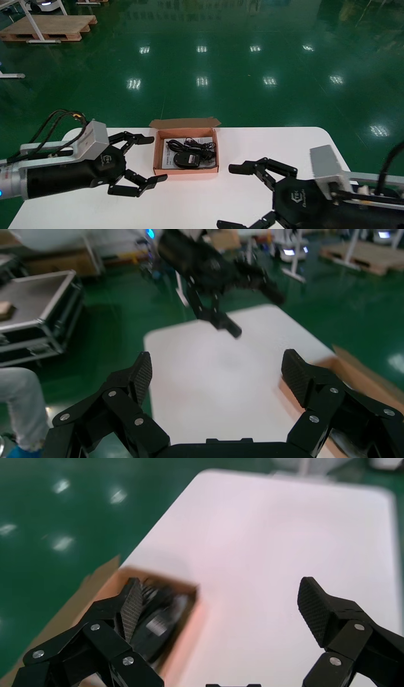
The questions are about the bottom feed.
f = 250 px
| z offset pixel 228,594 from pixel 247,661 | 87mm |
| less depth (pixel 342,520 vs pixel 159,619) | Pixel 159,619 |
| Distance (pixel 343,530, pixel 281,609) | 271mm |
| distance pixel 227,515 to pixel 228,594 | 248mm |
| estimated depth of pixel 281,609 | 461mm |
